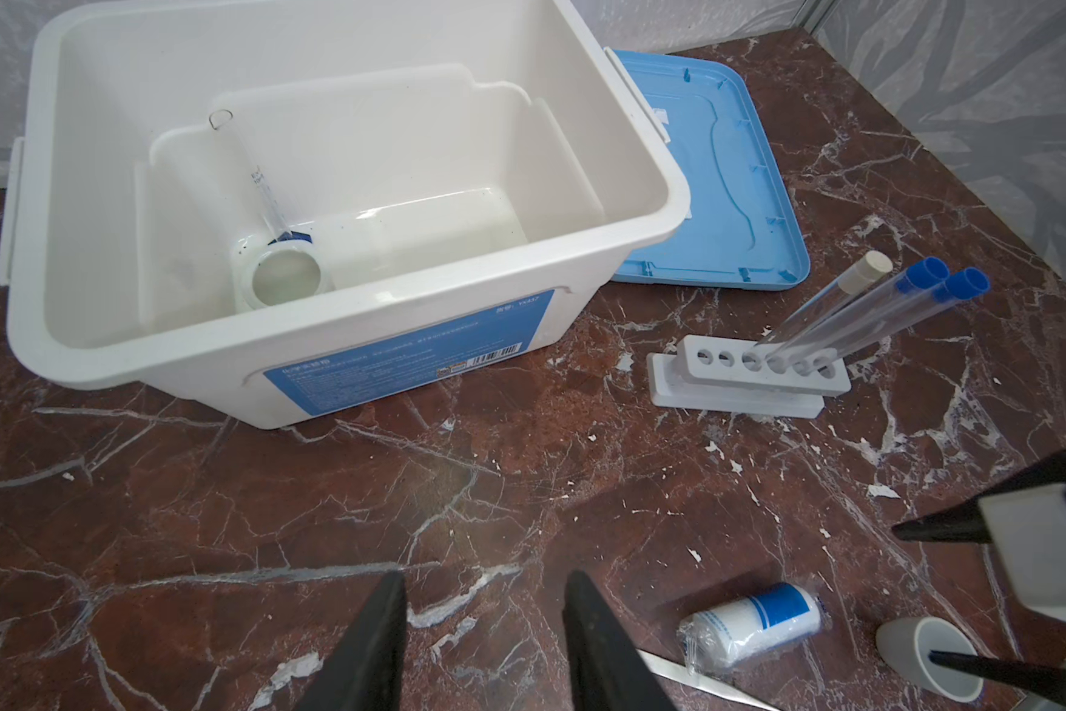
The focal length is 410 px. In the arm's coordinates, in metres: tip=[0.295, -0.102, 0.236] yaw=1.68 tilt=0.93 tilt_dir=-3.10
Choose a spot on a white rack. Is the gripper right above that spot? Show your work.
White rack: pixel (726, 385)
Spot straight below the gripper: (456, 587)
Gap right in the picture ≈ 0.218 m
Gap up in the picture ≈ 0.136 m
Picture right, in the arm's axes = (cos(yaw), sin(yaw)) = (cos(1.68), sin(1.68)) = (-0.109, 0.994)
Picture up, in the arm's axes = (-sin(yaw), cos(yaw)) = (-0.994, -0.109)
Move = gap right · picture right + gap up · picture up = 0.218 · (-0.109, 0.994) + 0.136 · (-0.994, -0.109) = (-0.159, 0.202) m
Goal = tip + move = (0.295, -0.102) + (-0.159, 0.202) = (0.136, 0.100) m
Length of the move = √((-0.159)² + 0.202²) = 0.257 m
Lined up (within 0.02 m)? 0.257 ≥ 0.02, so no
